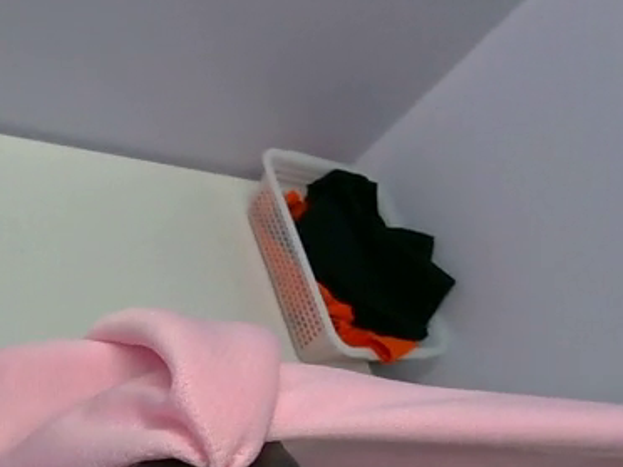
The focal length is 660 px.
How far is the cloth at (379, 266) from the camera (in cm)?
101.9
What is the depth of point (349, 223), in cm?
103.1
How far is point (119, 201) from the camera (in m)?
0.894
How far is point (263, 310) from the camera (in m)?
0.958
